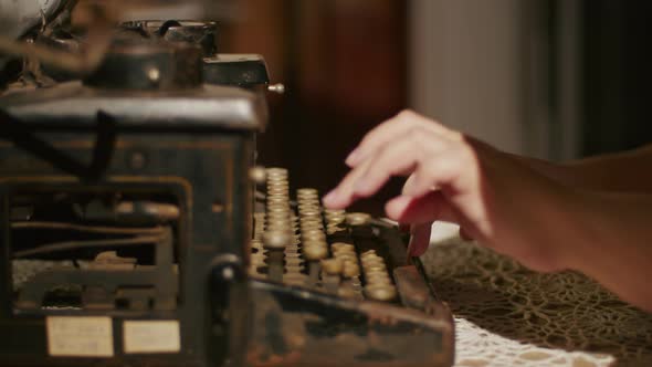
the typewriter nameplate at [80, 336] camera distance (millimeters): 833
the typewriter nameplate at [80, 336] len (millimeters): 41
